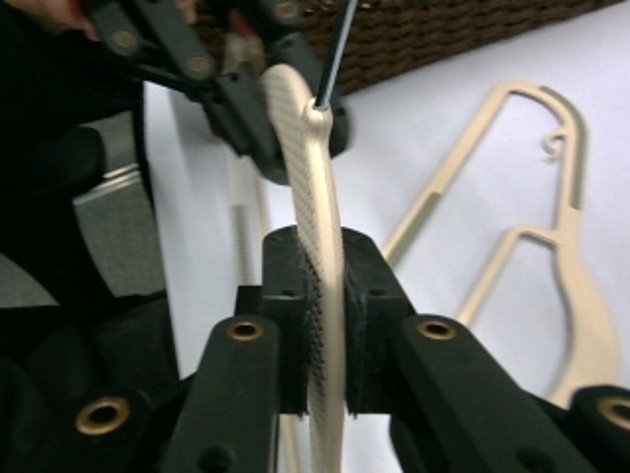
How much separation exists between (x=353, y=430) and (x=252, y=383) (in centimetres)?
17.2

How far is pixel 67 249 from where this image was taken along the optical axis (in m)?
0.448

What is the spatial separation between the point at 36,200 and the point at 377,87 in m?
0.319

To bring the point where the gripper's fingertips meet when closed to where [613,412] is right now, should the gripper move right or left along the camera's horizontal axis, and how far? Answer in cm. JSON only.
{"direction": "right", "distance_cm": 4.2}

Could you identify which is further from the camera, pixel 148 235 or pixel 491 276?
pixel 148 235

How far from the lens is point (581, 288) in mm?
237

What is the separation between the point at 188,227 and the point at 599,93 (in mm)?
315

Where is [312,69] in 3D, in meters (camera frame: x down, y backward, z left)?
(-0.053, -0.137, 0.001)

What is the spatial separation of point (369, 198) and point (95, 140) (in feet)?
0.899

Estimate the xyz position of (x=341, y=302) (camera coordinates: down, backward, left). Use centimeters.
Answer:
(1.3, -8.8, -0.5)

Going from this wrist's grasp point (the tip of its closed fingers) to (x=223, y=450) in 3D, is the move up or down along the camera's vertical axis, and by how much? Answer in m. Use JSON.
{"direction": "down", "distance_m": 0.016}

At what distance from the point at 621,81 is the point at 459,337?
0.351 meters

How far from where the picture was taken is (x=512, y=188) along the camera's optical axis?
28.9 centimetres

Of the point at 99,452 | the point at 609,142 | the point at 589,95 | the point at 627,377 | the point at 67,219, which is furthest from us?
the point at 67,219

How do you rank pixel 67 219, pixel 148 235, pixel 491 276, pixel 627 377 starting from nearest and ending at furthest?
pixel 627 377
pixel 491 276
pixel 67 219
pixel 148 235

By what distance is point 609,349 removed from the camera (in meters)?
0.216

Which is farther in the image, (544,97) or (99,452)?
(544,97)

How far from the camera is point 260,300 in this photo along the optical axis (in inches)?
3.14

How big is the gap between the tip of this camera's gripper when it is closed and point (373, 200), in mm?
194

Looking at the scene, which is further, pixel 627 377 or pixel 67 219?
pixel 67 219

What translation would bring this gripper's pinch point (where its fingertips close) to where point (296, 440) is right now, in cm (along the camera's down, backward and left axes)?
(9.3, -9.9, 0.8)

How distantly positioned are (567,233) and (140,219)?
1261 mm

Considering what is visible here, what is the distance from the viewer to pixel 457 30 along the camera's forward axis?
354 millimetres

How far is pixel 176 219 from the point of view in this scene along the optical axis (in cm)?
31.8

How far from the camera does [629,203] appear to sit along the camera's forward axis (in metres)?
0.269

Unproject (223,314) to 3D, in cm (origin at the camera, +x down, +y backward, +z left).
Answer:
(4.8, -26.2, 5.7)

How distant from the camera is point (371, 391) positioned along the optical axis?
0.275 feet
